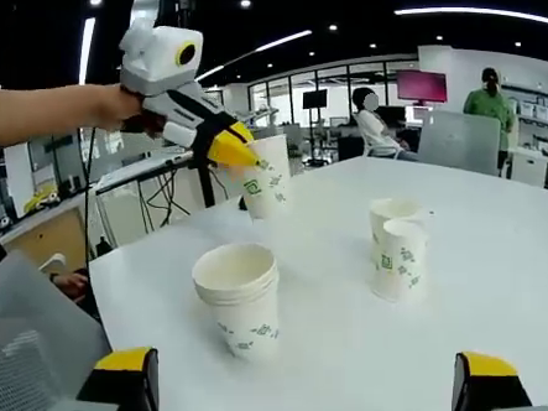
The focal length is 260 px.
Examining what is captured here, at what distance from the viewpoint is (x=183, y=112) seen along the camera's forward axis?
0.242 m

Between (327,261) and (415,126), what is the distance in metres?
2.988

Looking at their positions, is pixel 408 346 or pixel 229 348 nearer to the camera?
pixel 408 346

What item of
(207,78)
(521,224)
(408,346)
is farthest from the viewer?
(207,78)

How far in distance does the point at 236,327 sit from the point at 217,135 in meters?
0.174

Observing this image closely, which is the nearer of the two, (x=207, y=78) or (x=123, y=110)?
(x=123, y=110)

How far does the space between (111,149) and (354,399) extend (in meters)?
6.304

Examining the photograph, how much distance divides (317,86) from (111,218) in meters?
4.940

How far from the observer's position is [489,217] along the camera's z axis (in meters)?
0.445

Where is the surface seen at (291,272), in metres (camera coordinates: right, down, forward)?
(0.024, 0.096, 0.365)

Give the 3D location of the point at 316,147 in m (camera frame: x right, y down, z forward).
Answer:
(0.831, -1.175, 5.179)

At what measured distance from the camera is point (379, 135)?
215.6cm

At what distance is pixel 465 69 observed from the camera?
3.463 m

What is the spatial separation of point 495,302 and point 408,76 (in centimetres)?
305.9

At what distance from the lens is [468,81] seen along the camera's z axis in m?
3.508

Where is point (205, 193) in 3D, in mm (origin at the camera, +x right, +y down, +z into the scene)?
(-223, -41, 840)

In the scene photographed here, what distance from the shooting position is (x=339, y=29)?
3748mm

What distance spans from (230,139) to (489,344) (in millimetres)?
340

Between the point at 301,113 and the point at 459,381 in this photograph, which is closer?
the point at 459,381

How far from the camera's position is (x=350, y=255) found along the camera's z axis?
1.266ft

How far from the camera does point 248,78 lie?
5816mm

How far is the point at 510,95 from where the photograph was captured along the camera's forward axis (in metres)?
2.869

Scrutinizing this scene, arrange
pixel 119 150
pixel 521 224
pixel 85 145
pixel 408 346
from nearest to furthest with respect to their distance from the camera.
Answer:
pixel 408 346 → pixel 521 224 → pixel 85 145 → pixel 119 150
